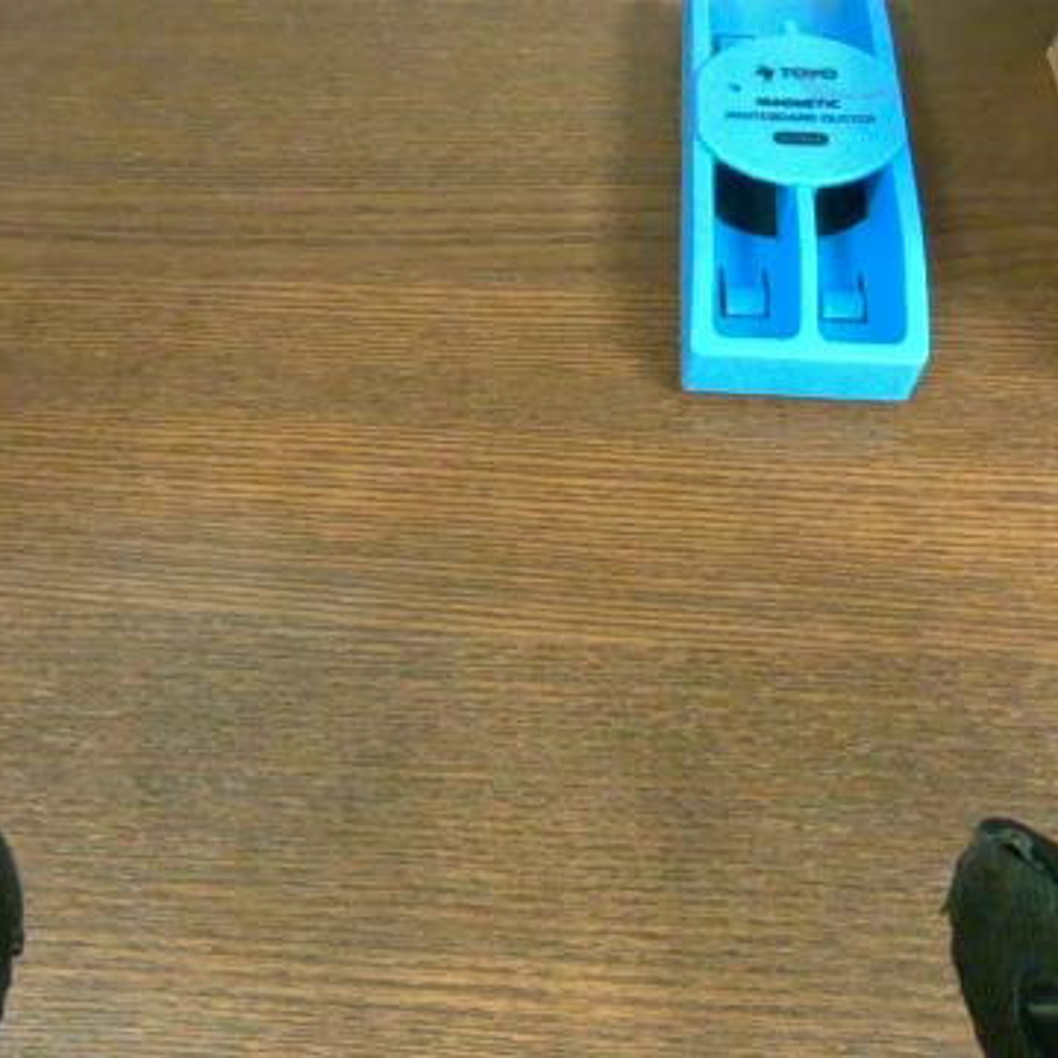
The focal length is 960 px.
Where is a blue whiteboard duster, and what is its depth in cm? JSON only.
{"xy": [803, 221], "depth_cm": 22.2}
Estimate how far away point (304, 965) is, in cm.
17.4
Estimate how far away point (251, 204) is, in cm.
26.8
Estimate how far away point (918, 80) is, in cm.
27.8
